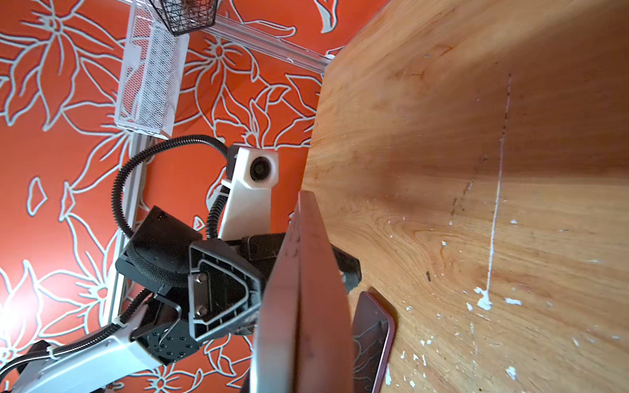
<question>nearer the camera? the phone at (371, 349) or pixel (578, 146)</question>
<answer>pixel (578, 146)</answer>
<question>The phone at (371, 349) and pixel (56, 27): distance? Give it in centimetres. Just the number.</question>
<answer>88.5</answer>
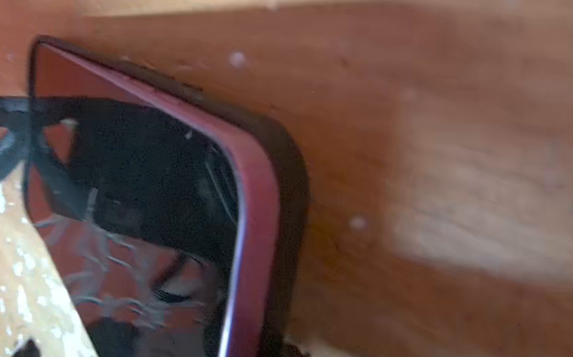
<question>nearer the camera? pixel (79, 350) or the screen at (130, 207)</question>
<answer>screen at (130, 207)</answer>
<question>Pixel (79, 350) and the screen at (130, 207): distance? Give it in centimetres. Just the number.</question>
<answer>11.0</answer>
